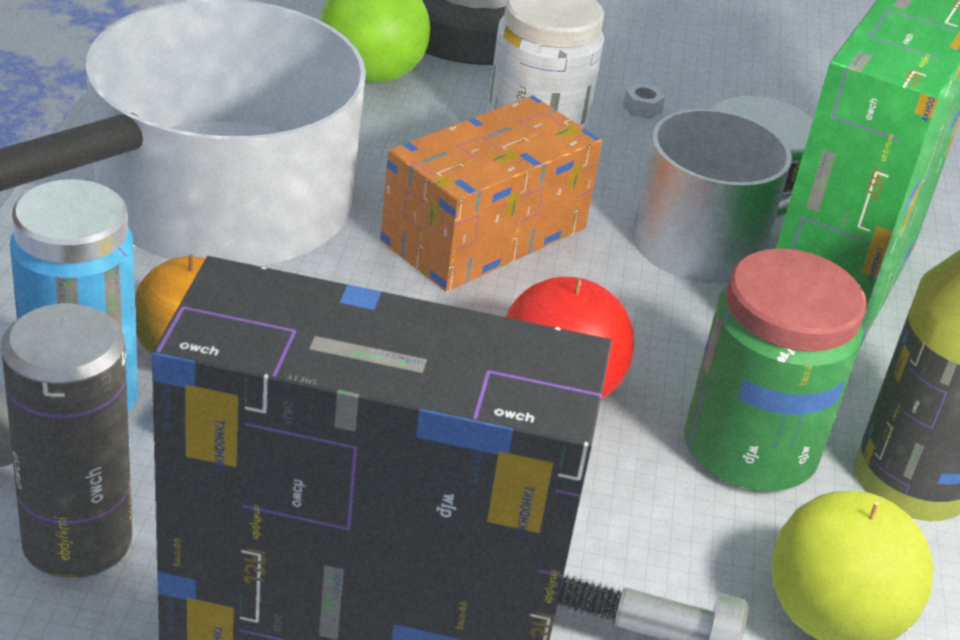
the jar at (549,55) camera distance - 102.6 cm.
the box at (878,144) to the pot at (217,94) dist - 45.6 cm.
point (579,228) distance to camera - 102.4 cm.
the pot at (217,94) camera distance - 106.0 cm.
which nearer point (686,158) or point (11,520) - Point (11,520).
depth difference (the box at (878,144) farther than point (479,371)) - 27.5 cm.
depth to point (704,142) - 103.2 cm.
